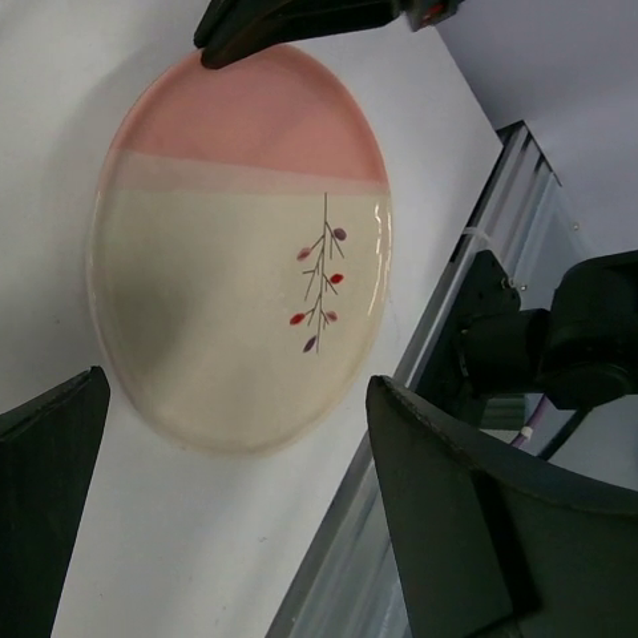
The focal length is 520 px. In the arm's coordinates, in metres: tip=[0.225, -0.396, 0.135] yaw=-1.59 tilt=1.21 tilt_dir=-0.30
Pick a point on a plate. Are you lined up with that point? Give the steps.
Plate: pixel (238, 265)
Going straight down, the gripper lands at: (91, 405)
Error right in the picture: about 0.065 m
Error up in the picture: about 0.077 m
Picture right, in the arm's axes = (cos(yaw), sin(yaw)) = (cos(-1.59), sin(-1.59)) = (-0.019, -1.000)
Picture up, in the arm's axes = (-sin(yaw), cos(yaw)) = (1.000, -0.019)
Move = error right * picture right + error up * picture up = 0.065 * (-0.019, -1.000) + 0.077 * (1.000, -0.019) = (0.076, -0.066) m
New position = tip + move = (0.225, -0.396) + (0.076, -0.066) = (0.301, -0.462) m
Distance to move = sqrt(0.076^2 + (-0.066)^2) = 0.101 m
Lined up (within 0.02 m)? 0.101 >= 0.02, so no
